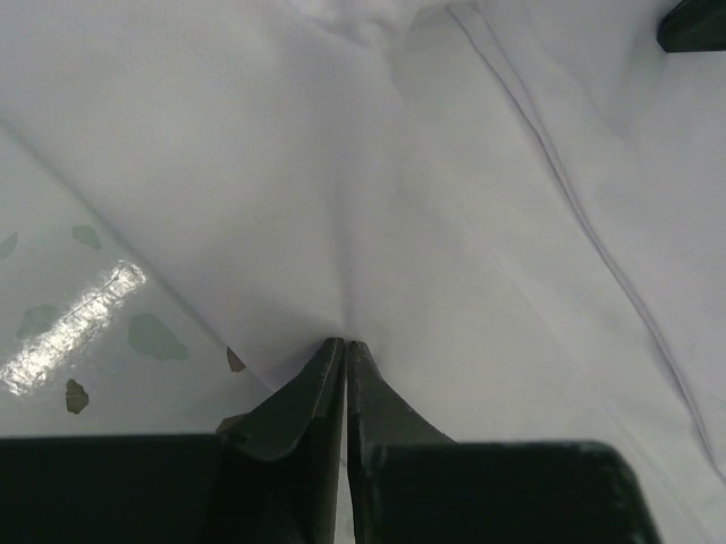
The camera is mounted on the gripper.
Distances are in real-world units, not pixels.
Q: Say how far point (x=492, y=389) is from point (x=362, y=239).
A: They're about 3.2 inches apart.
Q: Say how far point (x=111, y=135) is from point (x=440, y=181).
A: They're about 4.1 inches apart.
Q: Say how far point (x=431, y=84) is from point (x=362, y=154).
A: They're about 1.5 inches apart.
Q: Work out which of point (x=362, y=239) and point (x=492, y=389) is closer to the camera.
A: Point (x=362, y=239) sits closer.
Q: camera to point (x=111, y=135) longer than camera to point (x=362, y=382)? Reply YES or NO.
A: YES
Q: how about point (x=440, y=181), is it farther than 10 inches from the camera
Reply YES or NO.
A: NO
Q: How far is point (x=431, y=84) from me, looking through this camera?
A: Looks like 6.1 inches.
